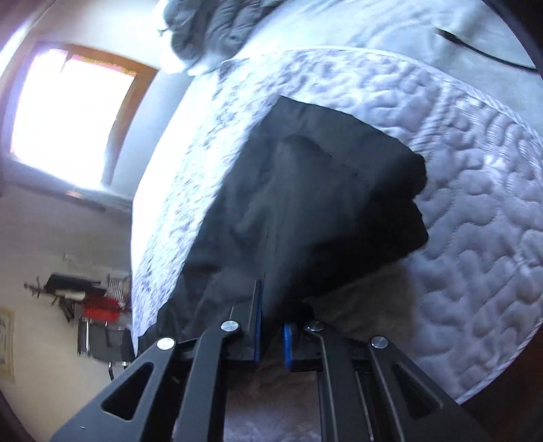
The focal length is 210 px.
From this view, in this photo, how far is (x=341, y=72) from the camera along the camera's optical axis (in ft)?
0.590

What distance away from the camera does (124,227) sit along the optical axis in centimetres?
197.1

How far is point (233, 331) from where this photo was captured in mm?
70

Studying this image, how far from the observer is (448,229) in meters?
0.098

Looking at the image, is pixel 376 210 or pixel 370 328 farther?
pixel 370 328

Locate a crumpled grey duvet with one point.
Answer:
[217, 24]

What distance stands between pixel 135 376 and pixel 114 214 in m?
2.475

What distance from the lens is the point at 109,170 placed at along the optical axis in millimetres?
1585

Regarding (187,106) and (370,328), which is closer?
(370,328)

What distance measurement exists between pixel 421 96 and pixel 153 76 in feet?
6.882

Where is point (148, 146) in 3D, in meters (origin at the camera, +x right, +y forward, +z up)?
(-1.186, 1.627, 0.813)

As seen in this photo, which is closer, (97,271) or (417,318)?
(417,318)

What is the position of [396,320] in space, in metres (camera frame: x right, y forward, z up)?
(0.085, 0.112, -0.060)

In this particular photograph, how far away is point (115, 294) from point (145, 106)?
2101mm

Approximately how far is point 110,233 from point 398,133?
2667 millimetres

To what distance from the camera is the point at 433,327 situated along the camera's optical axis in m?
0.092

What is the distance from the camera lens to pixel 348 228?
0.273 ft

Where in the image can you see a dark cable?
(481, 51)

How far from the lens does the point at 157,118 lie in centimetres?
151.2

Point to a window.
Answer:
[68, 112]

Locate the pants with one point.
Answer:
(312,203)
